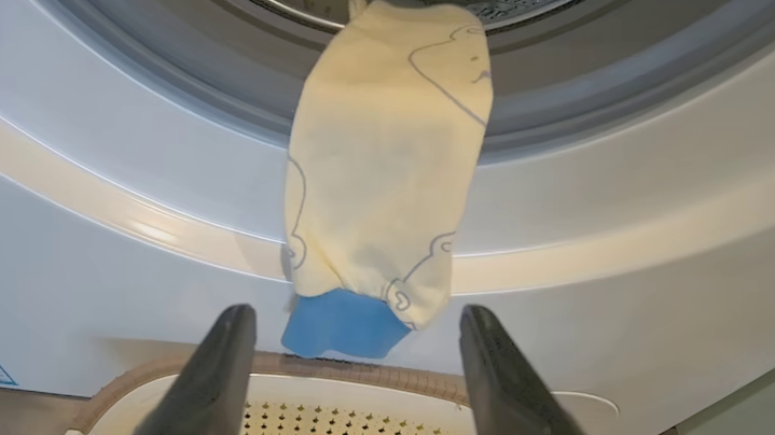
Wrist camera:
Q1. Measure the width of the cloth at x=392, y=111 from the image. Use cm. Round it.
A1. about 8 centimetres

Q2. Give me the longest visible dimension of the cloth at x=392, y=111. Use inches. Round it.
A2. about 7 inches

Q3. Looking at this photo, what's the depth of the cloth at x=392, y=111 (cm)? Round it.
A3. about 20 centimetres

